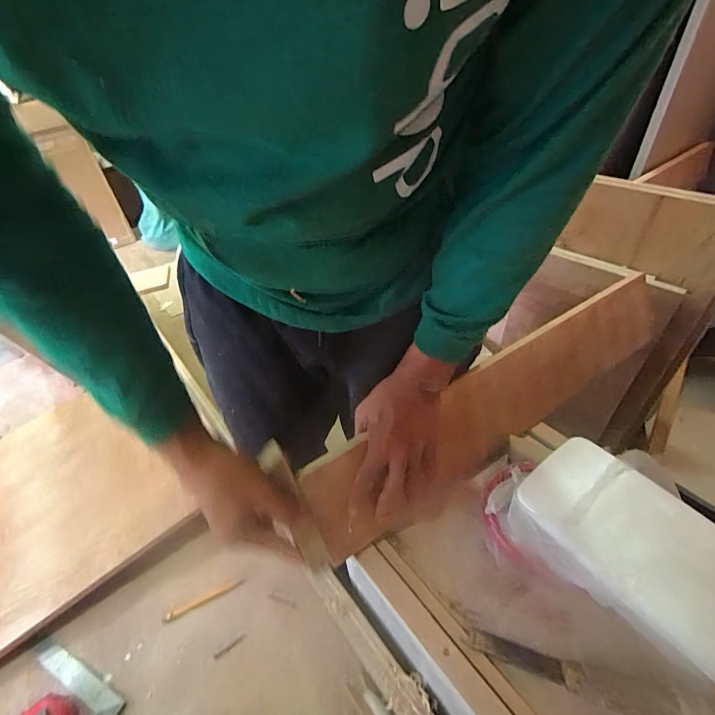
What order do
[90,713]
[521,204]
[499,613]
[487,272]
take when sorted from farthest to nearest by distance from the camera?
[90,713] > [499,613] > [487,272] > [521,204]

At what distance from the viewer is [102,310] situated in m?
0.335

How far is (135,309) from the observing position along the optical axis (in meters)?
0.359

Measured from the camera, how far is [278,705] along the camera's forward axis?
519 mm

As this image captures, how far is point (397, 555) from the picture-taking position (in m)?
0.488

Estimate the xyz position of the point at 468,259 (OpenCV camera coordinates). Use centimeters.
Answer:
(9.5, -8.4, 33.0)

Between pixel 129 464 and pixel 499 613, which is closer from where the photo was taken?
pixel 499 613

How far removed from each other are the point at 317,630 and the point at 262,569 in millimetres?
130

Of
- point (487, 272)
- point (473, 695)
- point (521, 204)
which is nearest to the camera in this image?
point (521, 204)

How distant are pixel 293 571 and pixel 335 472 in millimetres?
295

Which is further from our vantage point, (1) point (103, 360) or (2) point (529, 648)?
(2) point (529, 648)

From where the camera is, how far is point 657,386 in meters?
0.894

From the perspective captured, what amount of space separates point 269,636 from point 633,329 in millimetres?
789

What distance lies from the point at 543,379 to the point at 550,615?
313 millimetres

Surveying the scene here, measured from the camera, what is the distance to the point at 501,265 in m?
0.317

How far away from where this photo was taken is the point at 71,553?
0.632 meters

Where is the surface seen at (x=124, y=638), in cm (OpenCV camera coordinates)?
(-35.3, 42.5, 58.4)

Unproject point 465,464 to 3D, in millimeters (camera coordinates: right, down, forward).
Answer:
(153, 152, 545)

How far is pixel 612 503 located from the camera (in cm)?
41.0

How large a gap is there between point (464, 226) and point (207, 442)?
1.012 feet

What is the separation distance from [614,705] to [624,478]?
217mm

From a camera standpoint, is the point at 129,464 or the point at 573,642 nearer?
the point at 573,642

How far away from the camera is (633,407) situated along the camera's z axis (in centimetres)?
93.0
